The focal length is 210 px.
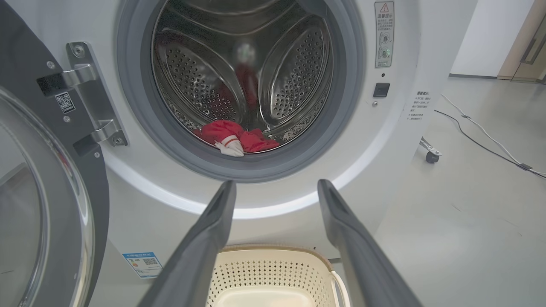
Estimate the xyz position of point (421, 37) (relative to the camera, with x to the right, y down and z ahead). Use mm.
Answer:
(190, -164, 261)

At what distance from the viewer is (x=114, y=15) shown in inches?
8.94

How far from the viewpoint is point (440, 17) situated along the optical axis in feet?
0.82

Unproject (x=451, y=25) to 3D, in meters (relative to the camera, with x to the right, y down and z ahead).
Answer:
(0.227, -0.178, 0.255)

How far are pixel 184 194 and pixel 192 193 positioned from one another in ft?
0.05

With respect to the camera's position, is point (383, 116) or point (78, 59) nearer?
point (78, 59)

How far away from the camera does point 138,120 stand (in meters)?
0.31

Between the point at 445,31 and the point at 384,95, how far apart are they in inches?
4.10

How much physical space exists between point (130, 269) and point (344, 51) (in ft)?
2.05

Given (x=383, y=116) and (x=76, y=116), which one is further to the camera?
(x=383, y=116)

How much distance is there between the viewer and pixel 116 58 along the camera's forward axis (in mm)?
256

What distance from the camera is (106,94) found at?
271mm

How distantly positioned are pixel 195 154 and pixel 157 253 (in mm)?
242

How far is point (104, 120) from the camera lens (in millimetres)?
284

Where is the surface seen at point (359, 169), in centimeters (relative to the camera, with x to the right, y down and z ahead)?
(15.6, 1.1, 38.4)

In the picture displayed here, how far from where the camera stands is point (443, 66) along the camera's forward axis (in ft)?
0.93

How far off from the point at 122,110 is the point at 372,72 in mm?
366

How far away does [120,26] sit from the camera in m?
0.23

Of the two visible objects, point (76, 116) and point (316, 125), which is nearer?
point (76, 116)

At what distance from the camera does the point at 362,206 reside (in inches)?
17.79

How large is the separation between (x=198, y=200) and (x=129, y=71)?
23.6 cm
